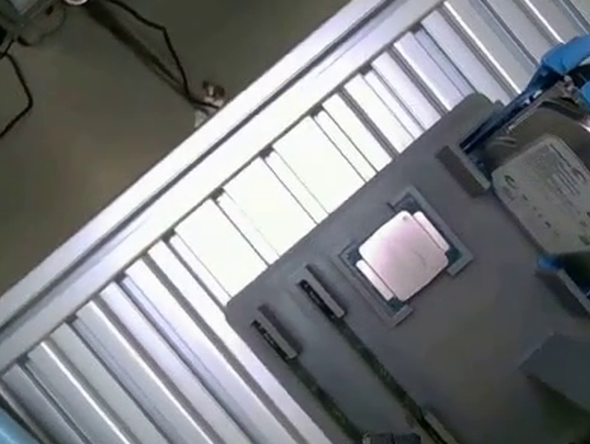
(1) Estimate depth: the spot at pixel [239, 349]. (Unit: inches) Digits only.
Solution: 14.5
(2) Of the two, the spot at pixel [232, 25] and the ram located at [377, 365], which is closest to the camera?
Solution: ram located at [377, 365]
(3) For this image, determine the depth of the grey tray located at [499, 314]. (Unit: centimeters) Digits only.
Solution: 34.8
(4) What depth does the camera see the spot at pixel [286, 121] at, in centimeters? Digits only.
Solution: 37.5
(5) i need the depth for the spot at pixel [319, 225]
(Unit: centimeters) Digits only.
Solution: 36.3
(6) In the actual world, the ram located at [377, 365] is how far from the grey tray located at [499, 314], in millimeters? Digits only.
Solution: 80
